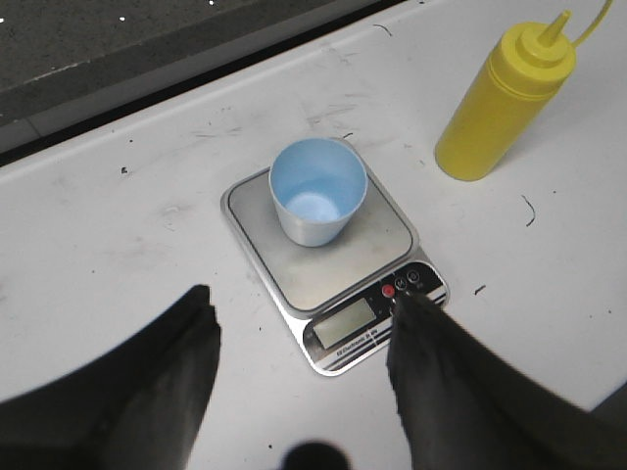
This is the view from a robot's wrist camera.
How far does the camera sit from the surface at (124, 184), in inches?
Roughly 19.0 inches from the viewpoint.
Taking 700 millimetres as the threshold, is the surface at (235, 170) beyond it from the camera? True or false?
false
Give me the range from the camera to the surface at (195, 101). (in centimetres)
Roughly 53.3 centimetres.
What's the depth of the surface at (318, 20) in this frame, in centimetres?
Roughly 57.5 centimetres from the viewpoint.
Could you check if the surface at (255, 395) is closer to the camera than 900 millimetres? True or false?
true
